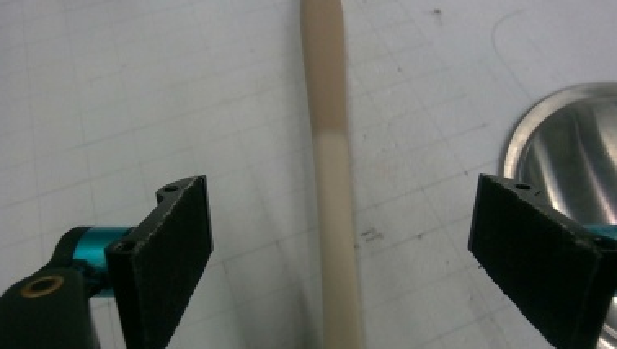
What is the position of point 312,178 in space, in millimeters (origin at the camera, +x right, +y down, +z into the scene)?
(2, 2, 165)

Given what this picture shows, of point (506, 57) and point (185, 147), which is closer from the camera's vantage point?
point (185, 147)

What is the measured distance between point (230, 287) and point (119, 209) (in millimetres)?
62

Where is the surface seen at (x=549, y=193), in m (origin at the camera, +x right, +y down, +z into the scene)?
(0.109, 0.009, 0.161)

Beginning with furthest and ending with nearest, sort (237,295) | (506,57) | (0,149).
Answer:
1. (506,57)
2. (0,149)
3. (237,295)

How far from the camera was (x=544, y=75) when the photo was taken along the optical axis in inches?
7.70

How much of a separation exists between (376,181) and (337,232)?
3.2 cm

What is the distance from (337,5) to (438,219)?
134 millimetres

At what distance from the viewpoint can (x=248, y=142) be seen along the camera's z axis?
0.17m

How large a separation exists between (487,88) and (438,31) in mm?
46

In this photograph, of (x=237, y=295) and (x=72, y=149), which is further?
(x=72, y=149)

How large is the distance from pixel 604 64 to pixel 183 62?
0.765ft

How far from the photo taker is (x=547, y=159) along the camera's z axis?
0.17m

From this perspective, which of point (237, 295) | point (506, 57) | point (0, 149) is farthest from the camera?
point (506, 57)

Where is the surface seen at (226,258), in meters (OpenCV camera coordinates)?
(-0.035, 0.035, 0.148)

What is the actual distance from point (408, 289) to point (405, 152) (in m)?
0.06

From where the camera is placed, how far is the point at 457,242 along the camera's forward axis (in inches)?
6.05

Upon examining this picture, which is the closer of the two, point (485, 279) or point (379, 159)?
point (485, 279)

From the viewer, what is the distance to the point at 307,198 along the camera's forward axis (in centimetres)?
16.1

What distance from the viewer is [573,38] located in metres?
0.21

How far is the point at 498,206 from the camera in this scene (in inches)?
3.45

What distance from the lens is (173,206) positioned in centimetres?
7.5

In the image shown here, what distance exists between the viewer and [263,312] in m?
0.14
